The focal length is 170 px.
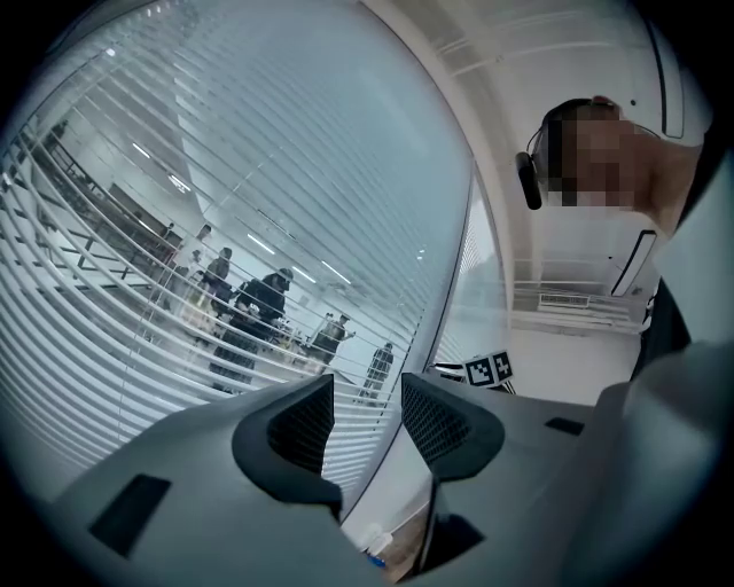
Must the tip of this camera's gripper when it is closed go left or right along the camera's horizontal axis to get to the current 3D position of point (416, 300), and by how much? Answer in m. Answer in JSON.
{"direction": "right", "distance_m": 0.099}

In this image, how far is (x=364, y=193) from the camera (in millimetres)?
256

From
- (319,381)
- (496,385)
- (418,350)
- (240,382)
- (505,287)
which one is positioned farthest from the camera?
(505,287)

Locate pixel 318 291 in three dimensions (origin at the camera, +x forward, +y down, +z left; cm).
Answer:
(22.6, -0.1, 6.5)

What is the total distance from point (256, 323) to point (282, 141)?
23.1 cm

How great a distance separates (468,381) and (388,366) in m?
0.16

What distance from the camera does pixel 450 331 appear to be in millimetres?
520

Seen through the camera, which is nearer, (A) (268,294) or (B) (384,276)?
(A) (268,294)

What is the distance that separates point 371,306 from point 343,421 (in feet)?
0.68

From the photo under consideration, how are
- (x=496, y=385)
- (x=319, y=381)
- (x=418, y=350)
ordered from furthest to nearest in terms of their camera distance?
1. (x=418, y=350)
2. (x=496, y=385)
3. (x=319, y=381)

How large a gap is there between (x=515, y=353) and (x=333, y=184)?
3.63 meters

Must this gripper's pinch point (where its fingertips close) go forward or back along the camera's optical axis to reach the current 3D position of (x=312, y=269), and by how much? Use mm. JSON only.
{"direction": "forward", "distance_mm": 107}

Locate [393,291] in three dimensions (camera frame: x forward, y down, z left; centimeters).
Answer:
(31.2, -0.1, -4.9)

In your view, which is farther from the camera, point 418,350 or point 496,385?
point 418,350

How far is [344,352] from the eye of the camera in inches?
10.12

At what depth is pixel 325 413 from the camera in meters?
0.08

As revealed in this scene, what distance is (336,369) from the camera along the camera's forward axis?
249 mm

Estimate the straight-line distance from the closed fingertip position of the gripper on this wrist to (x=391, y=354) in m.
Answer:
0.23

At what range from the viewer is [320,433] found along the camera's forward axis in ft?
0.24

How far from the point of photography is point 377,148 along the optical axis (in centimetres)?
27.0

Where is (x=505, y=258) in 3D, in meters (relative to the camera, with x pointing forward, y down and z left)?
(1.393, -0.327, -1.331)

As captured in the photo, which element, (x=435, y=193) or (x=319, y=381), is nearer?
(x=319, y=381)

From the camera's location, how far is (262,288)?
0.589 ft

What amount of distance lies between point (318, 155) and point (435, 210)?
323mm

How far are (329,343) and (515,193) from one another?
2456mm

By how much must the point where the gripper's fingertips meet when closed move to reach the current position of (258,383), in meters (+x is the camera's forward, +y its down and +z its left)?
(0.064, 0.056, 0.138)

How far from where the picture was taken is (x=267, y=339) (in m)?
0.18
